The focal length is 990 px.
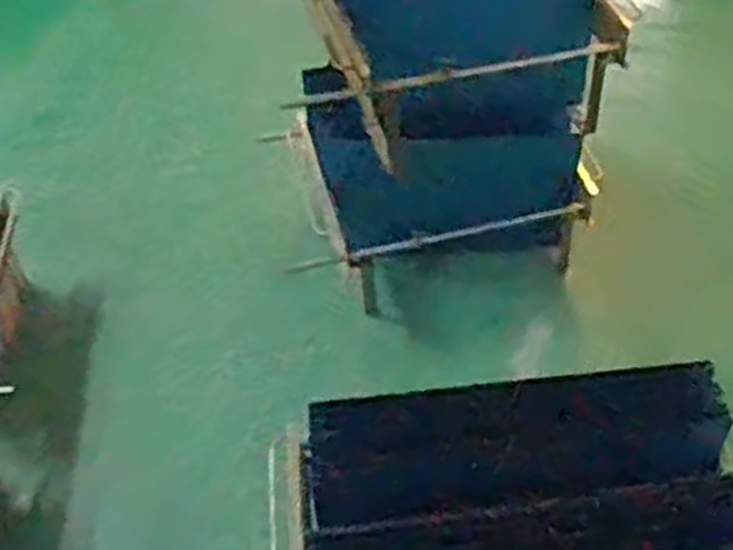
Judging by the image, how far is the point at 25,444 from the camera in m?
1.814

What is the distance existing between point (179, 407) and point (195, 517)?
0.252 m

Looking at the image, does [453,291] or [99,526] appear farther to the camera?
[453,291]

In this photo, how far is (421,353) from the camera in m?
2.135

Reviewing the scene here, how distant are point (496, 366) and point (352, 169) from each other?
53.2cm

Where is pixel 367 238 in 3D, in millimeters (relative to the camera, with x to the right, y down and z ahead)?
(6, -75, 2067)

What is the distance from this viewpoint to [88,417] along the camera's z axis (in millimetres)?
1873

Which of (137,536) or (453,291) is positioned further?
(453,291)

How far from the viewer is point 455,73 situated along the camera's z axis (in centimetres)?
189.8

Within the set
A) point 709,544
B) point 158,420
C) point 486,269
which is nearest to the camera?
point 709,544

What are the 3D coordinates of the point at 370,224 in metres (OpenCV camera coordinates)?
(0.012, -0.104, 2.043)

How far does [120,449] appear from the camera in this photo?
6.039 ft

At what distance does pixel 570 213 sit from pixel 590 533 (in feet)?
2.553

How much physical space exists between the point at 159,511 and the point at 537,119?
3.261ft

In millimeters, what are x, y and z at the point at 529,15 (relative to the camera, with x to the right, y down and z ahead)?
(305, -485, 1825)

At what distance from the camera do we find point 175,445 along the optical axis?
6.041ft

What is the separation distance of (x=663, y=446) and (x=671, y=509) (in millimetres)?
94

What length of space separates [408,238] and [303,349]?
0.323 m

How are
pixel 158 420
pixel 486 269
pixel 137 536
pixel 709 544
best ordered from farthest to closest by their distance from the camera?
1. pixel 486 269
2. pixel 158 420
3. pixel 137 536
4. pixel 709 544

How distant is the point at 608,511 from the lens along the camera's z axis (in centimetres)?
144.0

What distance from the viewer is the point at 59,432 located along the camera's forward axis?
1.843 meters

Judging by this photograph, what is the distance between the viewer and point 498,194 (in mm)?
2017

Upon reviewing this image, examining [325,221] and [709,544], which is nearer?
[709,544]
